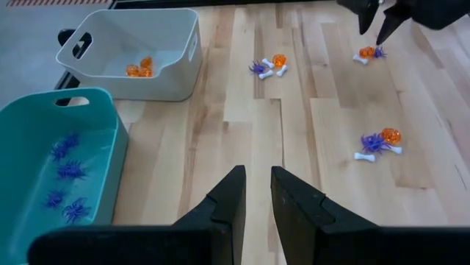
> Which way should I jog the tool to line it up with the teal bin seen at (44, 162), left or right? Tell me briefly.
The answer is left.
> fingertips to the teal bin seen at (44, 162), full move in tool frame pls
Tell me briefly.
It's 28.4 cm left, 9.5 cm down and 20.2 cm forward.
